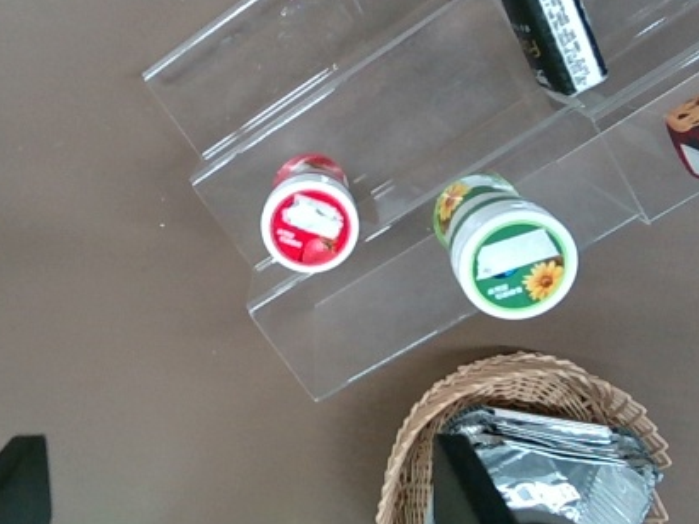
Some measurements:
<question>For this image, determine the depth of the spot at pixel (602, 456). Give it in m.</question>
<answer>0.548 m</answer>
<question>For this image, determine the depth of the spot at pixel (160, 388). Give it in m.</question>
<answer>0.591 m</answer>
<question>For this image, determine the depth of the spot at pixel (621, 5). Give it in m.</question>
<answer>0.489 m</answer>
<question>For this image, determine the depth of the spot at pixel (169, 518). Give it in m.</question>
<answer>0.640 m</answer>
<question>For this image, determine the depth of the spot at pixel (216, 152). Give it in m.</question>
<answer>0.520 m</answer>
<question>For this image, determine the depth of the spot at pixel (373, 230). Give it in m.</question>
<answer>0.489 m</answer>
